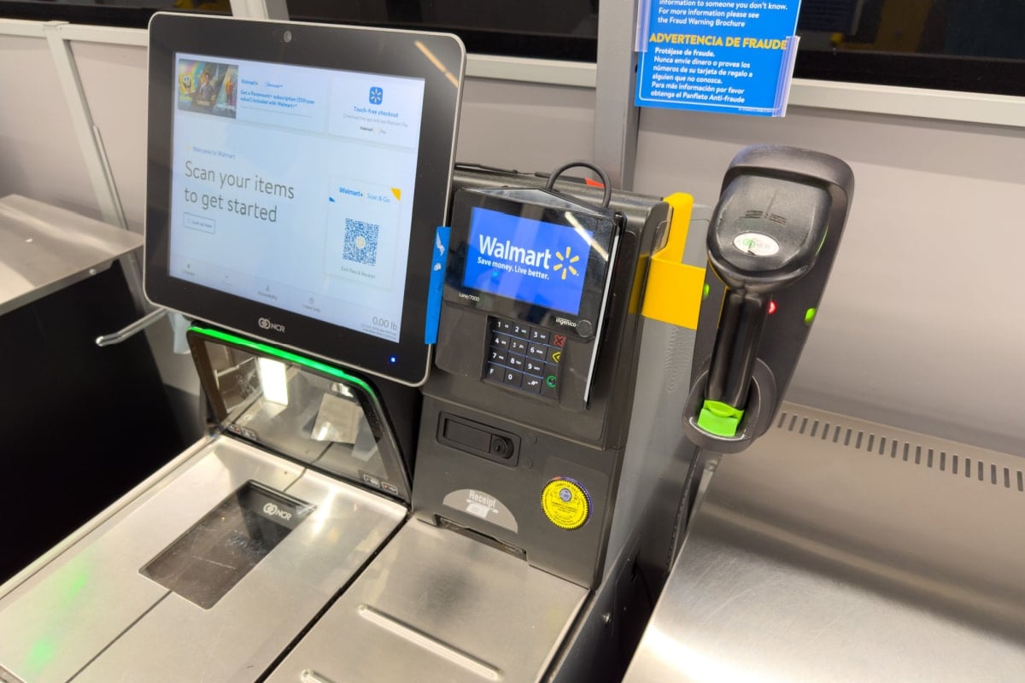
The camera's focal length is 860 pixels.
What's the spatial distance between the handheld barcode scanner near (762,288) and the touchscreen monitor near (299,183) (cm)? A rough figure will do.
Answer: 50cm
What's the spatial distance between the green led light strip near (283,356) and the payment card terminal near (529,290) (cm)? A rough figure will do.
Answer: 33cm
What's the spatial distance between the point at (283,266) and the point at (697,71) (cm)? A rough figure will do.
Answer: 52cm
